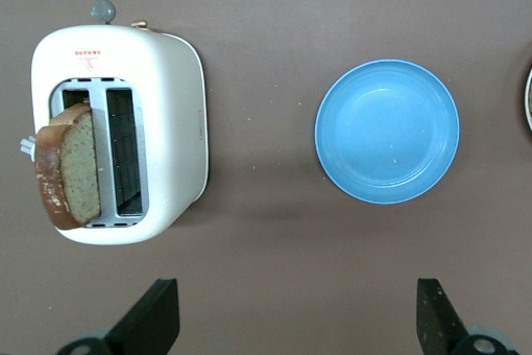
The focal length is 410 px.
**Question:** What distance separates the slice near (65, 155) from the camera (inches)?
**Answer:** 13.6

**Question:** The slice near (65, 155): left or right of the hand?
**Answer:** left

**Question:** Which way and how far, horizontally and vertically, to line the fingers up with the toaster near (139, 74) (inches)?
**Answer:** 6.7 left; 3.9 up

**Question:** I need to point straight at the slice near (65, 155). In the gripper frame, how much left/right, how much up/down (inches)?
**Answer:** 8.4 left; 1.1 up

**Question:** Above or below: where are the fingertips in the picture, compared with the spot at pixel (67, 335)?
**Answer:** above

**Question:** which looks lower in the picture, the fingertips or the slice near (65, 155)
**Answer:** the fingertips

